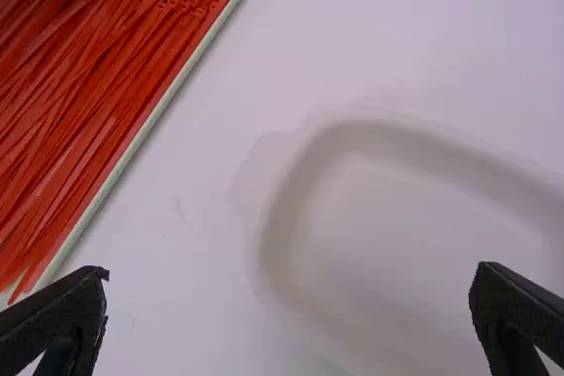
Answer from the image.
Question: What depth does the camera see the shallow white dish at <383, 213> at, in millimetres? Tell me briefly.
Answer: The shallow white dish at <383, 213> sits about 257 mm away.

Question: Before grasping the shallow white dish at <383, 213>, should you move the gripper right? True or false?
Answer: true

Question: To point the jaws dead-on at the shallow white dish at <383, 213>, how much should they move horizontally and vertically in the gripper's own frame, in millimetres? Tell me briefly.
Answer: Move 62 mm right and 80 mm down.

